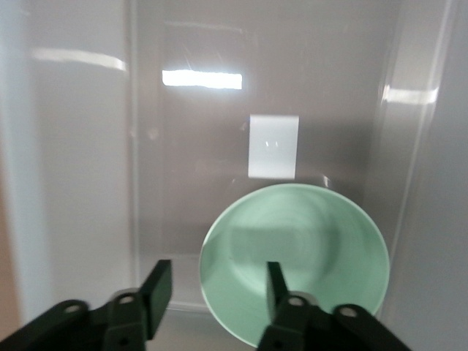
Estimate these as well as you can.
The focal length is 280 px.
Along the tool axis, the small white label sits beyond the tool tip by 5.3 centimetres.
The end effector points straight at the mint green bowl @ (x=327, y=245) after shifting 8.2 centimetres right and 0.5 centimetres up.
The forward distance from the fingertips along the approach axis to the mint green bowl is 5.8 centimetres.
The small white label lies to the gripper's right.
Measured in the wrist cam image, the small white label's vertical distance from the end effector's aim line is 9.1 centimetres up.
